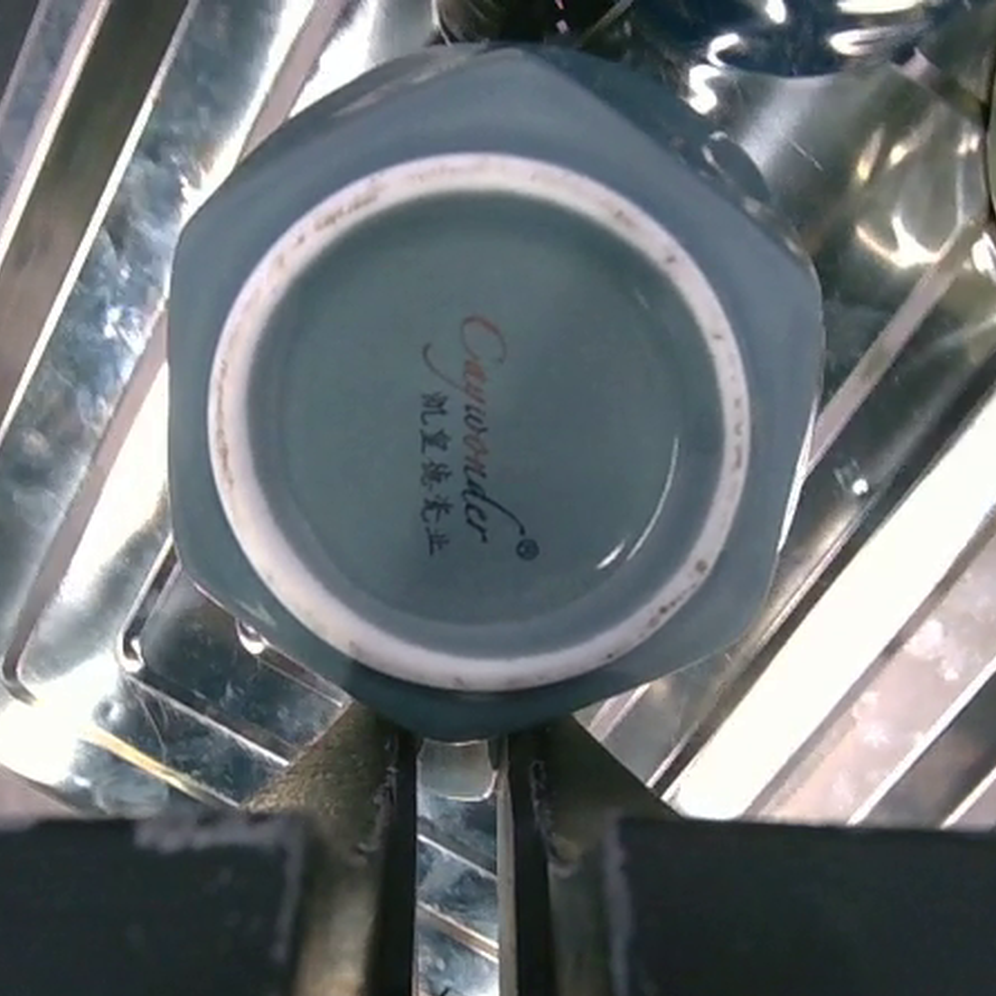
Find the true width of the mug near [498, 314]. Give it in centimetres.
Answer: about 5.6cm
